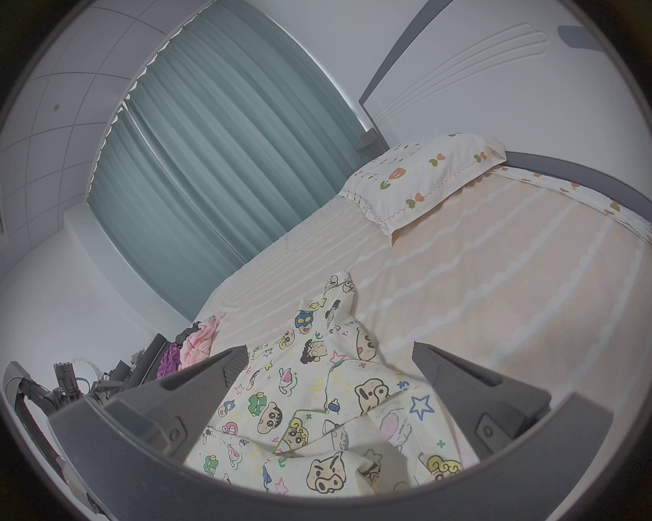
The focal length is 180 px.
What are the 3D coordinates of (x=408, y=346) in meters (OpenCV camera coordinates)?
(0.104, 0.108, 0.196)

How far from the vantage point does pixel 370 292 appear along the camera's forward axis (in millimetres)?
311

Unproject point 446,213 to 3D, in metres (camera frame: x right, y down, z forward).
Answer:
(0.260, -0.103, 0.329)

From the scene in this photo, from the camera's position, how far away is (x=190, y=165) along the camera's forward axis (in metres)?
1.254

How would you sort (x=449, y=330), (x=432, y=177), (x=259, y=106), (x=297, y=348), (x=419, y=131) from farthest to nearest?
(x=259, y=106) > (x=419, y=131) > (x=432, y=177) > (x=297, y=348) > (x=449, y=330)

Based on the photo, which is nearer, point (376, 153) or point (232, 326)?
point (232, 326)

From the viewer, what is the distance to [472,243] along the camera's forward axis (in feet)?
0.772

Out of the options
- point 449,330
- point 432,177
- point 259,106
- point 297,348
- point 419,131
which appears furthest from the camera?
point 259,106

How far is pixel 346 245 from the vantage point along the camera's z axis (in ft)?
1.673

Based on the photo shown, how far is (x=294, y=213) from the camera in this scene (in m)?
1.541

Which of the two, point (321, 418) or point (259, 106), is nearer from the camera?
point (321, 418)

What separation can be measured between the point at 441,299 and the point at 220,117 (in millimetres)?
1864

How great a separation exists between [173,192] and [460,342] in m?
2.192

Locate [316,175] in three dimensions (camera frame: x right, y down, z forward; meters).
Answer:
(-0.082, -0.722, 1.402)

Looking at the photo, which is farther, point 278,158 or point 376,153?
point 278,158

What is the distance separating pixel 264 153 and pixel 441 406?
167.4 centimetres

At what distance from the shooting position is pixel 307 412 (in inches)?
7.42

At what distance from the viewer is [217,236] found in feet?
5.226

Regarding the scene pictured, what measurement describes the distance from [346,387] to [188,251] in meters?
2.156

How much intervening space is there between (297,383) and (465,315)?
26.0 cm

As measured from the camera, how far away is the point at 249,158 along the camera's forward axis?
1.288 metres

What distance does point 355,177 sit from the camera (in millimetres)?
773

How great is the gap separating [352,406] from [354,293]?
0.649 ft
